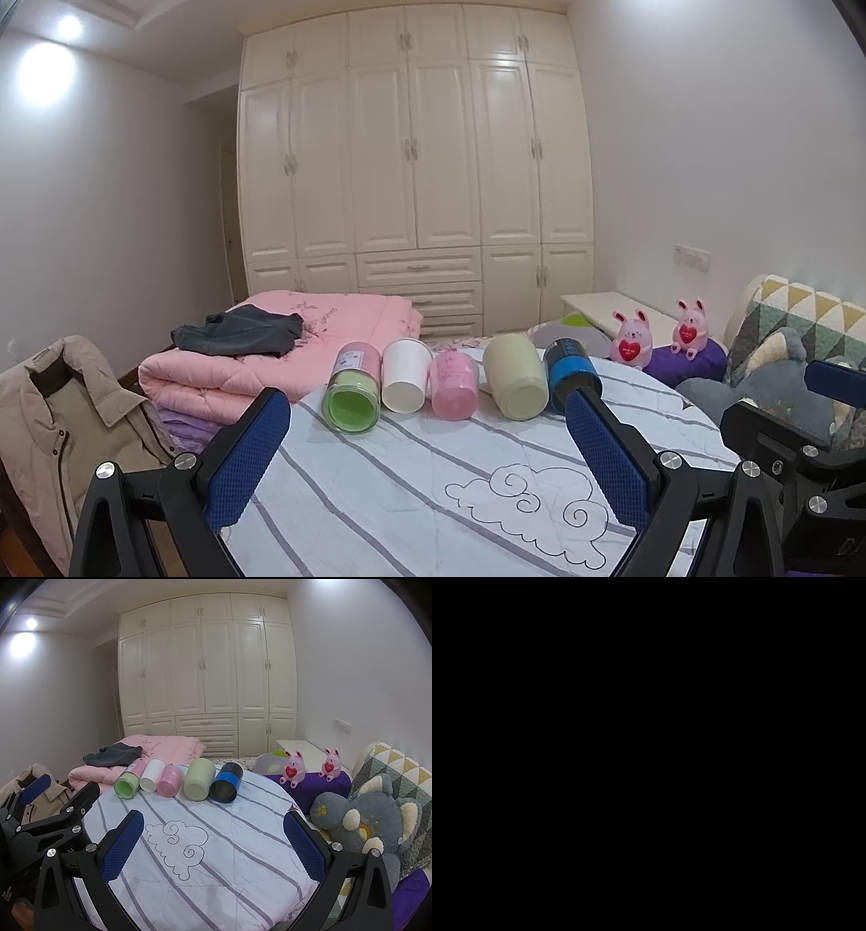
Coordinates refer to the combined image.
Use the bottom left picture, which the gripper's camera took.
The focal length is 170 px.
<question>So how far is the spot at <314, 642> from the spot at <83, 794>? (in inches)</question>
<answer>77.8 inches</answer>
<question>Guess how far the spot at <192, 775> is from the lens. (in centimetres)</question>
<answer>39.9 centimetres</answer>
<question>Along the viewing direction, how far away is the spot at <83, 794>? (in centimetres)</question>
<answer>11.0 centimetres</answer>
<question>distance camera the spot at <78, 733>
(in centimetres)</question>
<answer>217.1 centimetres</answer>
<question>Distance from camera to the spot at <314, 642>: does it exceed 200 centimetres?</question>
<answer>no</answer>
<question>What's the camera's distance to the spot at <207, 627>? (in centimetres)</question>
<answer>155.1 centimetres</answer>
